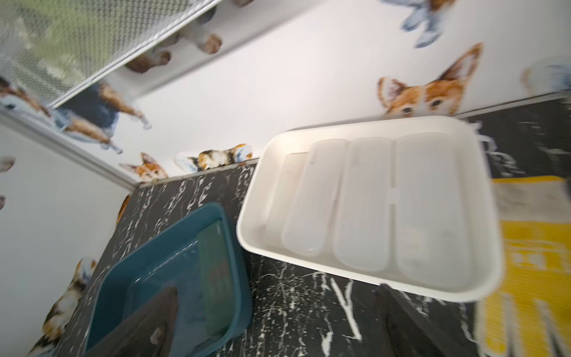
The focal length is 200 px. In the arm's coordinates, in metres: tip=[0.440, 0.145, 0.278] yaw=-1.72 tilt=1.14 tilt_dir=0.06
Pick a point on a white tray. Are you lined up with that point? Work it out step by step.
White tray: at (256, 197)
Where the gripper would land if it went straight down: (354, 324)
Gap right in the picture ≈ -0.140 m
Gap up in the picture ≈ 0.198 m
Picture right, in the arm's axes = (cos(yaw), sin(yaw)) = (cos(-1.72), sin(-1.72)) = (-0.149, -0.989)
Picture up, in the arm's axes = (-sin(yaw), cos(yaw)) = (0.989, -0.149)
Move = gap right × picture right + gap up × picture up = -0.140 × (-0.149, -0.989) + 0.198 × (0.989, -0.149) = (0.217, 0.109) m
New position = tip + move = (0.440, 0.145) + (0.217, 0.109) = (0.657, 0.254) m
Length of the move = √(0.217² + 0.109²) = 0.243 m
Lined up (within 0.02 m)? 0.243 ≥ 0.02, so no
